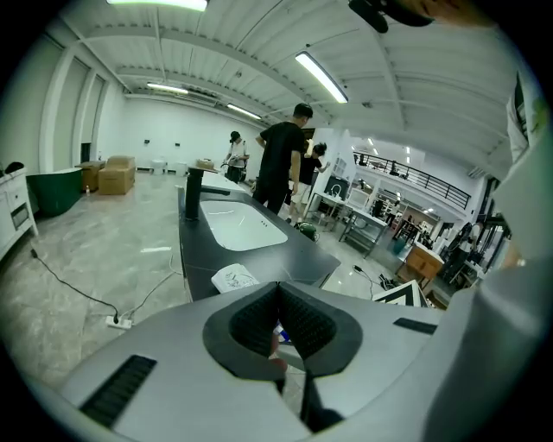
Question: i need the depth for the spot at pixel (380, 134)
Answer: 250 cm

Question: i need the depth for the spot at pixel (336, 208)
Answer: 328 cm

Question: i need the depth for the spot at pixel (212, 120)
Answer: 381 cm

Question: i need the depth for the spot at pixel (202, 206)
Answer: 62 cm

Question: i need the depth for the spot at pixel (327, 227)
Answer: 343 cm

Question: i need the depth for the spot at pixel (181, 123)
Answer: 327 cm

